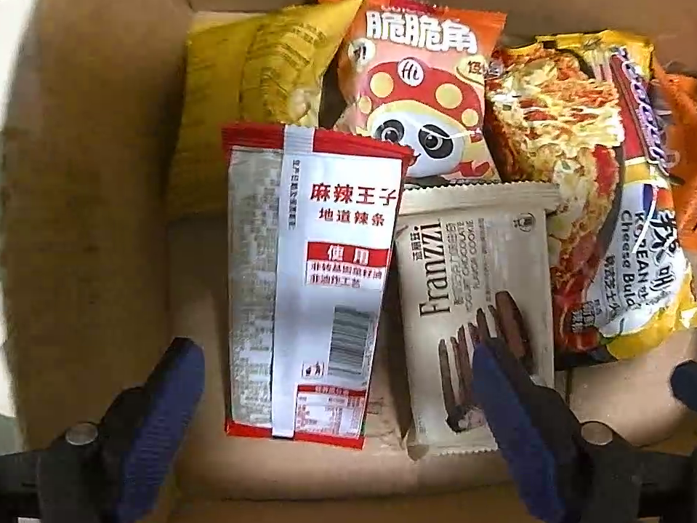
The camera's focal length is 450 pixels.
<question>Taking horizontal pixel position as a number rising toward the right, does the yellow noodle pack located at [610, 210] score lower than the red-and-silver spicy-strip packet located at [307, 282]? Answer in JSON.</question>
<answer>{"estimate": "no"}</answer>
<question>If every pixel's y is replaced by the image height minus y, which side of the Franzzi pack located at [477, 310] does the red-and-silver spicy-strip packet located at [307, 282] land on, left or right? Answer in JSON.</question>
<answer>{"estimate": "left"}</answer>
